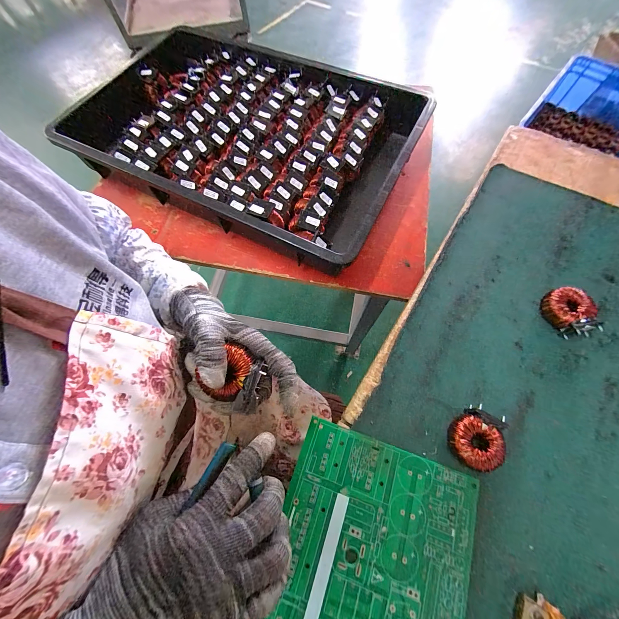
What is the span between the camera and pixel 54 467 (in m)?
0.143

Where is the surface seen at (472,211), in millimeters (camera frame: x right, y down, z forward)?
(252, -152, 407)

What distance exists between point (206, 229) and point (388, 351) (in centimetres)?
35.9

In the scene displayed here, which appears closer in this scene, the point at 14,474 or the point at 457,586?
the point at 14,474

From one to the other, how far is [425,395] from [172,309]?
30.5cm

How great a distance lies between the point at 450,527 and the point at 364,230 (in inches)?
13.62

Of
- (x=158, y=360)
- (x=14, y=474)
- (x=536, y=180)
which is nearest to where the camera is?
(x=14, y=474)

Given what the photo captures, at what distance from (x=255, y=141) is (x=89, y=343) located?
0.414m

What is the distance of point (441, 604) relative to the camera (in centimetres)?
24.2

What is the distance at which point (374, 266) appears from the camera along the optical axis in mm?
427

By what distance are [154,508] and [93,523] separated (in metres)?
0.041

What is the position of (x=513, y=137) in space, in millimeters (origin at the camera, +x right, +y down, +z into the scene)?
(356, -301, 462)

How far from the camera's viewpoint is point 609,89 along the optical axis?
107.8 centimetres

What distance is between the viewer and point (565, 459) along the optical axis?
0.283 m

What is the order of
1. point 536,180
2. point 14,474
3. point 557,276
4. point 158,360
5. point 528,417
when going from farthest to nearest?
point 536,180 > point 557,276 > point 528,417 > point 158,360 > point 14,474

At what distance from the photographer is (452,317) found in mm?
345

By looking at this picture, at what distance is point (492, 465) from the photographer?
0.263 metres

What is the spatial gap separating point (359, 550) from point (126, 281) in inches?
13.20

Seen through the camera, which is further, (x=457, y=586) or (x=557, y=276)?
(x=557, y=276)

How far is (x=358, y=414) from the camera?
0.307 meters

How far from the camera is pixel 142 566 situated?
0.161m

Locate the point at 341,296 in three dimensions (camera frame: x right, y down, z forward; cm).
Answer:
(13.4, -5.6, 109.9)
